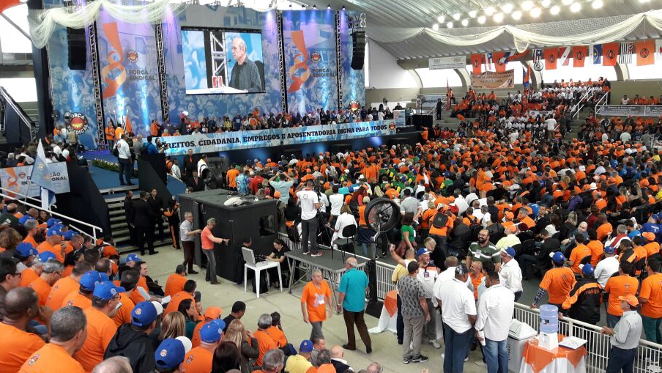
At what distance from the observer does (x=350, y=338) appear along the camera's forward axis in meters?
7.31

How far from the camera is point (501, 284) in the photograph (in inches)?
240

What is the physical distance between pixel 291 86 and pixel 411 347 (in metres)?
23.5

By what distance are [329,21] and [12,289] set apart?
28.1 m

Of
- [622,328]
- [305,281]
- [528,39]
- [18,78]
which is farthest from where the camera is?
[18,78]

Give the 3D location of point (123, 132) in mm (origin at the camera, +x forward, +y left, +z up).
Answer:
(19160, 7323, 1913)

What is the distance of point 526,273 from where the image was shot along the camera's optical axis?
30.7ft

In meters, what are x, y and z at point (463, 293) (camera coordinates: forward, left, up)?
(6.10, -1.51, -1.22)

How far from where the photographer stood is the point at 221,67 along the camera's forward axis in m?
26.7

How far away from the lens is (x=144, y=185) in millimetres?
14394

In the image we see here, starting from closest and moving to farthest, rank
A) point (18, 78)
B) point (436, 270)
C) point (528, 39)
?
point (436, 270) < point (528, 39) < point (18, 78)

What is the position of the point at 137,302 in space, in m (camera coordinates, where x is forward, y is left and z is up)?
(5.67, 2.02, -1.21)

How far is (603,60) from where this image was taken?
2289 cm

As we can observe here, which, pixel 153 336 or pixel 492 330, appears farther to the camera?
pixel 492 330

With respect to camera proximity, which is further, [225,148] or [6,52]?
[6,52]

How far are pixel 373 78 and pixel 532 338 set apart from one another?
33.7m

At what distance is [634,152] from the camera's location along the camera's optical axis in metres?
15.8

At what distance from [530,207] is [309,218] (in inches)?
163

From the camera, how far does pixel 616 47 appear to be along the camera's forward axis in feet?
74.0

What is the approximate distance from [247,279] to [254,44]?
64.4 feet

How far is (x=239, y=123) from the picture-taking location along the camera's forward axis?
24083mm

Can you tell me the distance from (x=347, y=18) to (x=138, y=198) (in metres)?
20.6
